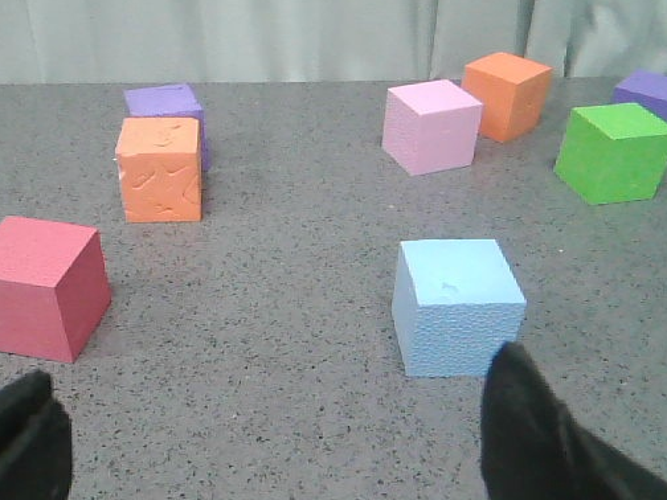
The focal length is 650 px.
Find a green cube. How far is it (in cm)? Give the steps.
Location: (616, 150)
Opposite edges: (601, 202), (631, 103)
Apparent span = √((631 − 601)² + (202 − 103)²) = 103 px
True span ≈ 8.9 cm
Depth = focal length × true span ÷ apparent span = 650 × 8.9 ÷ 103 = 56.2 cm
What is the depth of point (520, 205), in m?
0.546
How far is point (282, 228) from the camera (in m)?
0.515
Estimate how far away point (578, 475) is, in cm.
8.0
